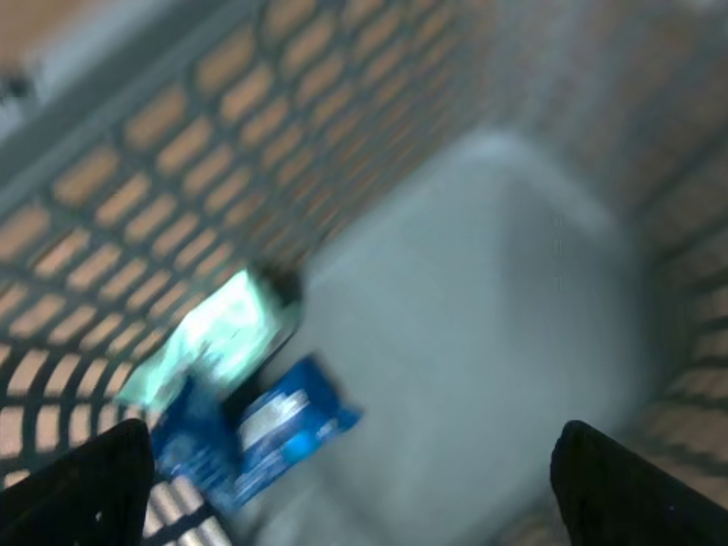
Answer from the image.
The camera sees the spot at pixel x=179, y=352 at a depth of 31.6 cm.
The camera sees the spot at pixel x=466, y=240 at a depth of 36.9 cm.
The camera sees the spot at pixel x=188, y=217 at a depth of 24.7 cm.
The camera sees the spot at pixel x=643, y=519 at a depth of 6.7 cm.
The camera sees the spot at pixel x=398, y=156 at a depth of 34.3 cm.
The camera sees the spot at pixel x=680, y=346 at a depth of 32.8 cm.
